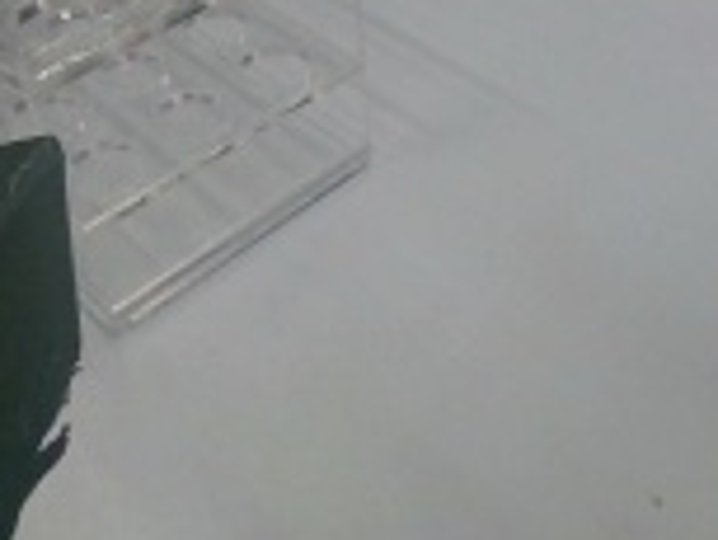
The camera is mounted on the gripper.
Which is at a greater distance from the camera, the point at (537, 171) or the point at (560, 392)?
The point at (537, 171)
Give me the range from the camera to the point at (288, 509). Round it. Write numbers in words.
Twenty centimetres
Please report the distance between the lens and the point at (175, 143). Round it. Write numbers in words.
Twenty-six centimetres
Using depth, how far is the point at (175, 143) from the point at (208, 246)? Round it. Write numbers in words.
Four centimetres
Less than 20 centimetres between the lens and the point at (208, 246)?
No
